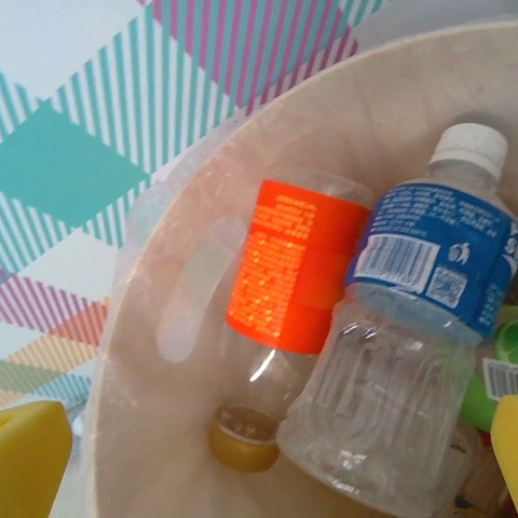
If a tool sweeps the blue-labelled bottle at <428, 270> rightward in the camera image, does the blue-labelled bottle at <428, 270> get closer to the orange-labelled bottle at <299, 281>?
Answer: no
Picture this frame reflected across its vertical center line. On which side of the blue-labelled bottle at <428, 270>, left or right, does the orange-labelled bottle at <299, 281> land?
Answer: right
